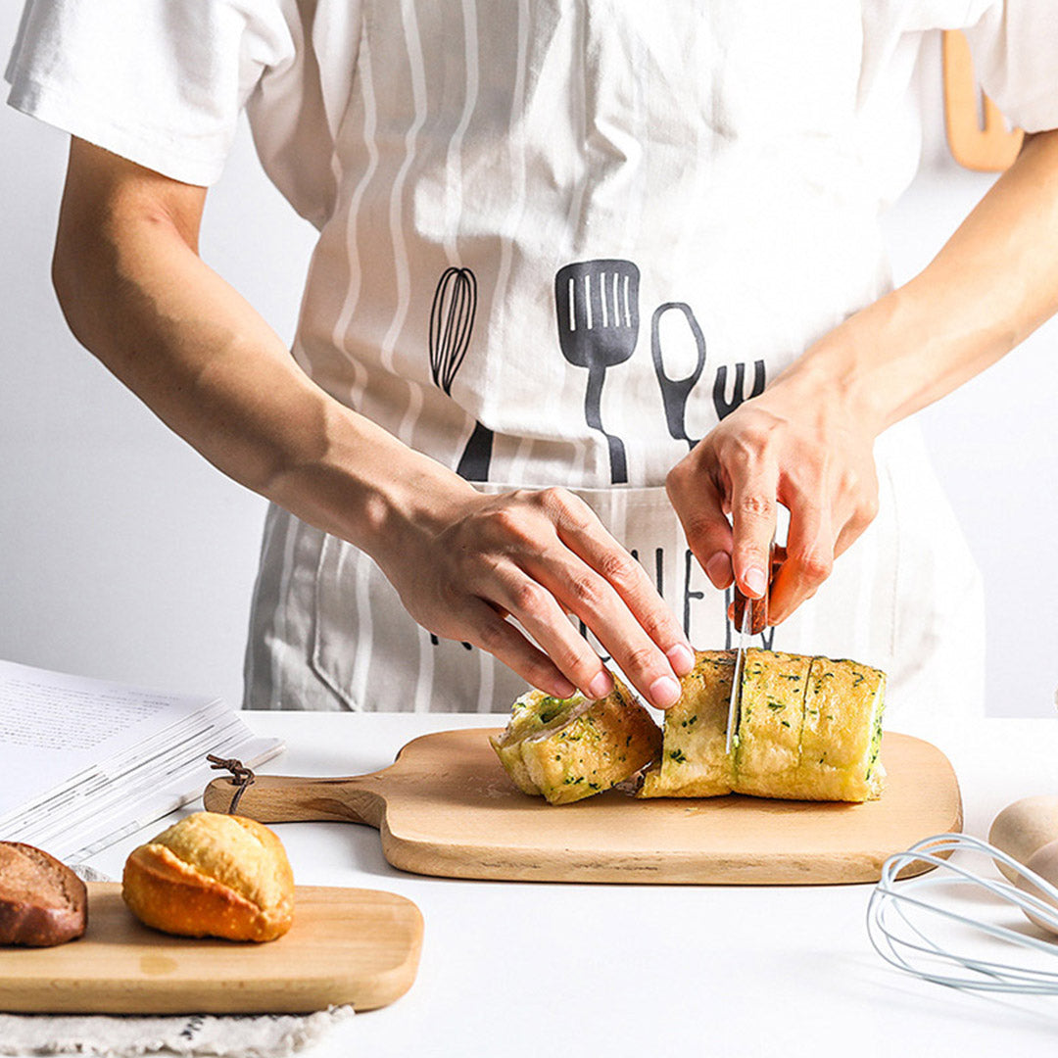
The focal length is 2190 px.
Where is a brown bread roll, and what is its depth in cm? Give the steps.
Pixel: (213, 880)
Edges: (123, 873), (293, 886)
Apparent span = sqrt((293 - 123)^2 + (886 - 873)^2) = 170 px
True span: about 7.8 cm
Distance from the camera = focal length * true span / apparent span = 2190 * 7.8 / 170 = 100.5 cm
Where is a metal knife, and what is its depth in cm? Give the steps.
Pixel: (741, 646)
Edges: (726, 751), (772, 533)
Apparent span = sqrt((772 - 726)^2 + (751 - 533)^2) = 223 px
True span: about 12.8 cm
Distance from the camera = focal length * true span / apparent span = 2190 * 12.8 / 223 = 125.7 cm
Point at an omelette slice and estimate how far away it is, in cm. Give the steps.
Pixel: (577, 743)
Edges: (497, 753), (659, 732)
Apparent span = sqrt((659 - 497)^2 + (753 - 732)^2) = 163 px
True span: about 9.0 cm
Distance from the camera = focal length * true span / apparent span = 2190 * 9.0 / 163 = 120.9 cm
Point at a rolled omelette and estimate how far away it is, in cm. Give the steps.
Pixel: (775, 730)
Edges: (662, 743), (881, 719)
Apparent span = sqrt((881 - 662)^2 + (743 - 719)^2) = 220 px
True span: about 12.0 cm
Distance from the camera = focal length * true span / apparent span = 2190 * 12.0 / 220 = 119.5 cm
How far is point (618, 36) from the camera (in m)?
1.44
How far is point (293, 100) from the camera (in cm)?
154.1
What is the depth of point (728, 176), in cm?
146.7
